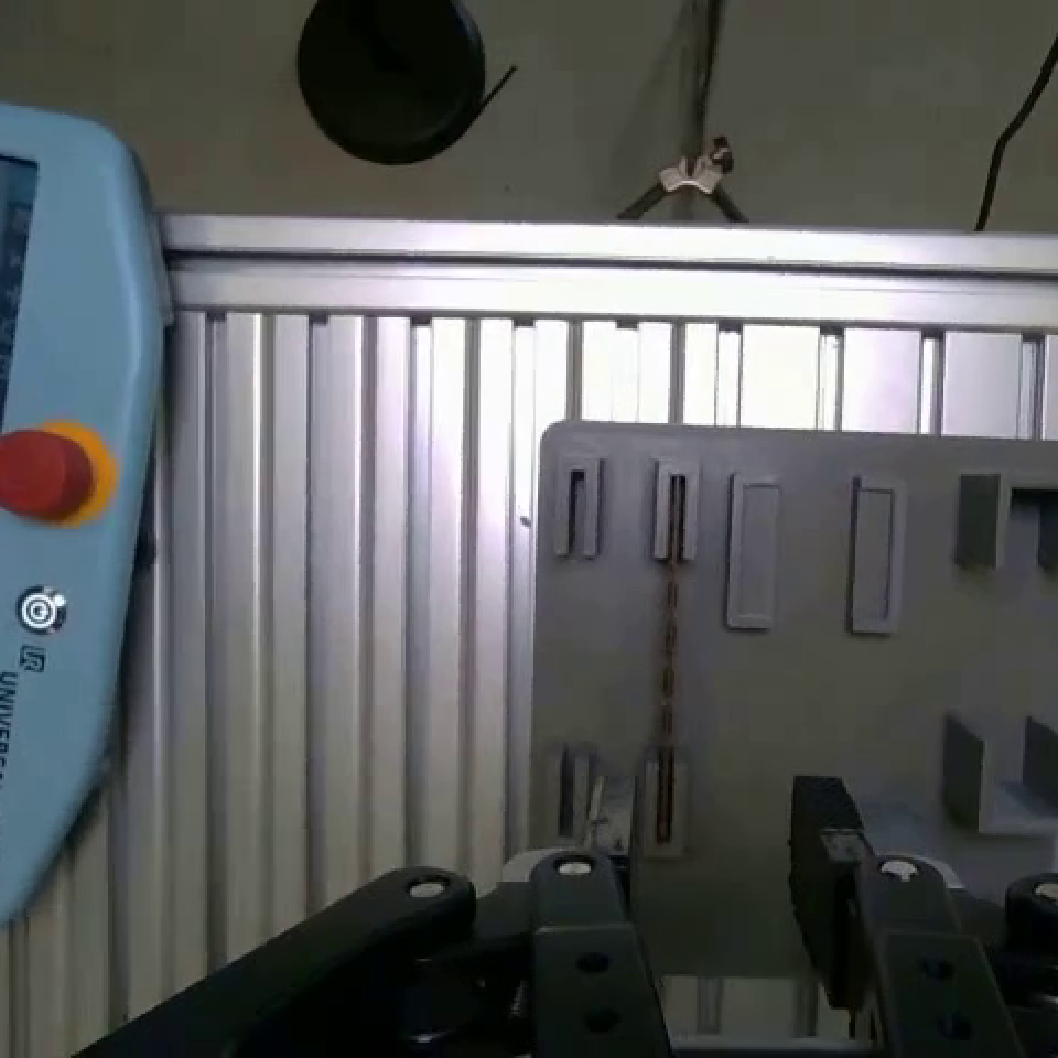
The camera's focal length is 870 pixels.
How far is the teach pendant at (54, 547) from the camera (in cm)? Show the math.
True size ≈ 26.5 cm
Edge pixels: (54, 113), (54, 860)
Size in pixels = 860 - 113 = 747 px
Distance from the camera = focal length · true size / size in pixels = 870 · 26.5 / 747 = 30.9 cm
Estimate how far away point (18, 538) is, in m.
0.30
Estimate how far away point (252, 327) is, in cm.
33.3
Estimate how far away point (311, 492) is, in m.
0.34
